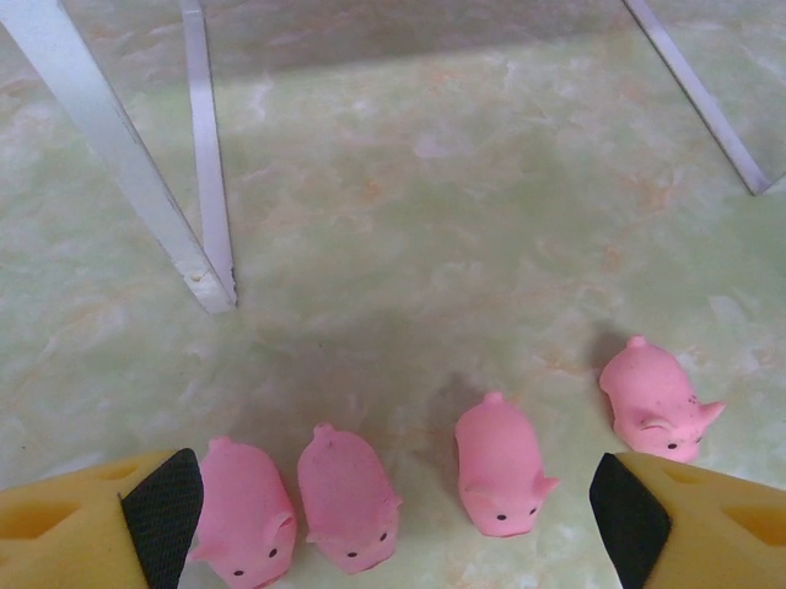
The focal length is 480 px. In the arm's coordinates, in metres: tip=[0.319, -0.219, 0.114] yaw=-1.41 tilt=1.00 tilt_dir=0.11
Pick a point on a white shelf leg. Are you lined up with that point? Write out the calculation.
White shelf leg: at (39, 25)
Where the gripper would land if it went straight down: (381, 486)
Error right in the picture ≈ -0.071 m
Error up in the picture ≈ 0.068 m
Picture right, in the arm's axes = (cos(yaw), sin(yaw)) = (cos(-1.41), sin(-1.41)) = (0.160, -0.987)
Picture up, in the arm's axes = (-sin(yaw), cos(yaw)) = (0.987, 0.160)
Move = error right · picture right + error up · picture up = -0.071 · (0.160, -0.987) + 0.068 · (0.987, 0.160) = (0.056, 0.081) m
New position = tip + move = (0.319, -0.219) + (0.056, 0.081) = (0.375, -0.138) m
Distance to move = √(0.056² + 0.081²) = 0.098 m
Lined up (within 0.02 m)? 0.098 ≥ 0.02, so no
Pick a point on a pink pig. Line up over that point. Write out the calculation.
Pink pig: at (504, 485)
Where the gripper would land if it went straight down: (381, 486)
Error right in the picture ≈ 0.042 m
Error up in the picture ≈ 0.001 m
Picture right, in the arm's axes = (cos(yaw), sin(yaw)) = (cos(-1.41), sin(-1.41)) = (0.160, -0.987)
Picture up, in the arm's axes = (-sin(yaw), cos(yaw)) = (0.987, 0.160)
Move = error right · picture right + error up · picture up = 0.042 · (0.160, -0.987) + 0.001 · (0.987, 0.160) = (0.008, -0.041) m
New position = tip + move = (0.319, -0.219) + (0.008, -0.041) = (0.327, -0.260) m
Distance to move = √(0.008² + (-0.041)²) = 0.042 m
Already lined up (within 0.02 m)? 0.042 ≥ 0.02, so no
